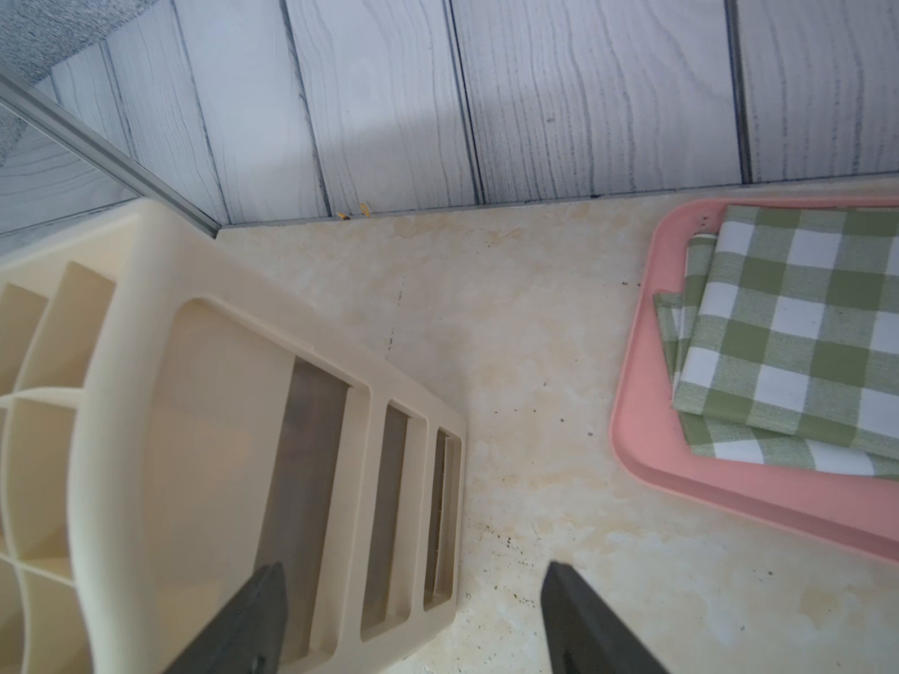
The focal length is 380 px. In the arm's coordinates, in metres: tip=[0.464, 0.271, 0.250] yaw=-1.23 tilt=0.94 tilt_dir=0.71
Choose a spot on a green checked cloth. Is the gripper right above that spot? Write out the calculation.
Green checked cloth: at (826, 349)
Going straight down, the gripper lands at: (552, 542)
Offset right in the picture ≈ 0.181 m
Offset up in the picture ≈ 0.109 m
Picture right, in the arm's axes = (cos(yaw), sin(yaw)) = (cos(-1.23), sin(-1.23)) = (0.334, -0.942)
Picture up, in the arm's axes = (-sin(yaw), cos(yaw)) = (0.942, 0.334)
Move = offset right × picture right + offset up × picture up = 0.181 × (0.334, -0.942) + 0.109 × (0.942, 0.334) = (0.163, -0.134) m
New position = tip + move = (0.464, 0.271) + (0.163, -0.134) = (0.627, 0.137) m
Distance to move = √(0.163² + (-0.134)²) = 0.211 m
Lined up (within 0.02 m)? 0.211 ≥ 0.02, so no
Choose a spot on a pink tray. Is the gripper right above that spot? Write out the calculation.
Pink tray: at (774, 492)
Going straight down, the gripper lands at: (552, 542)
Offset right in the picture ≈ 0.137 m
Offset up in the picture ≈ 0.030 m
Picture right, in the arm's axes = (cos(yaw), sin(yaw)) = (cos(-1.23), sin(-1.23)) = (0.334, -0.942)
Picture up, in the arm's axes = (-sin(yaw), cos(yaw)) = (0.942, 0.334)
Move = offset right × picture right + offset up × picture up = 0.137 × (0.334, -0.942) + 0.030 × (0.942, 0.334) = (0.074, -0.119) m
New position = tip + move = (0.464, 0.271) + (0.074, -0.119) = (0.538, 0.152) m
Distance to move = √(0.074² + (-0.119)²) = 0.140 m
Lined up (within 0.02 m)? 0.140 ≥ 0.02, so no
